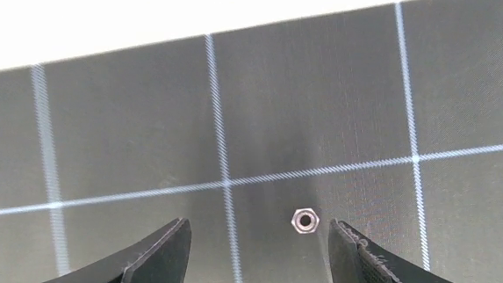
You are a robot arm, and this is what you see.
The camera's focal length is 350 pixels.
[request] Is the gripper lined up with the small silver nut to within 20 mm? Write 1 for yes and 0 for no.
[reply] 0
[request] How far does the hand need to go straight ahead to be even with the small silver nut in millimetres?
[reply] 25 mm
